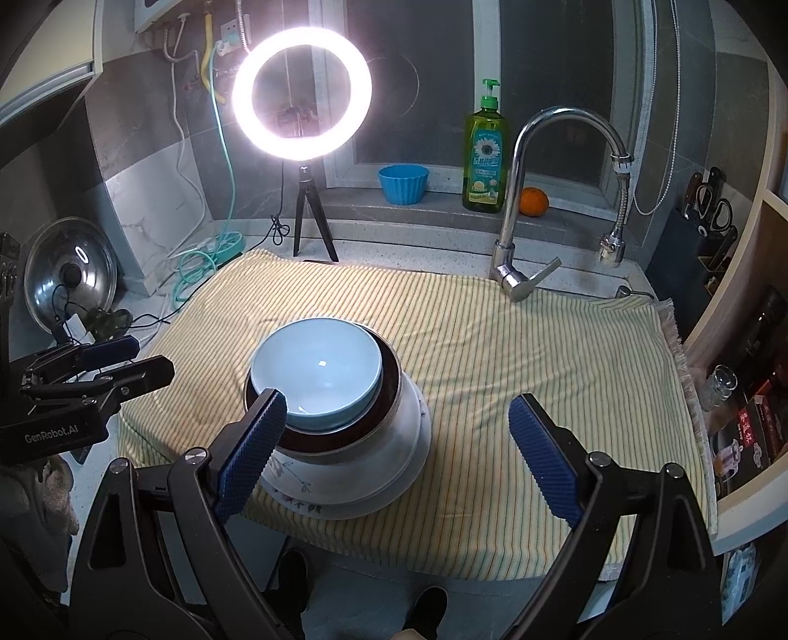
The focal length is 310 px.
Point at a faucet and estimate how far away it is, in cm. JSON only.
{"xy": [505, 257], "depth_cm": 47.4}
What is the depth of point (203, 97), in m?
0.507
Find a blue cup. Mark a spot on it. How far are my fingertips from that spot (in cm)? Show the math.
Where the fingertips would meet: at (397, 397), depth ≈ 12.9 cm
Blue cup: at (403, 183), depth ≈ 59.3 cm
Ahead = object depth - fingertip depth = 59.3 - 12.9 = 46.4 cm
Right of the fingertips ≈ 1.5 cm
Down from the fingertips ≈ -30.7 cm
Distance = √(ahead² + right² + down²) = √(46.4² + 1.5² + (-30.7)²) = 55.7 cm
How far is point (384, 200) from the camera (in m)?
0.668
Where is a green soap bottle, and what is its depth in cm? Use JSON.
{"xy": [485, 152], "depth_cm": 51.3}
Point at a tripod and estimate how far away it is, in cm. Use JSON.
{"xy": [302, 108], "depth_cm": 46.7}
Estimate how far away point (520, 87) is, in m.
0.498
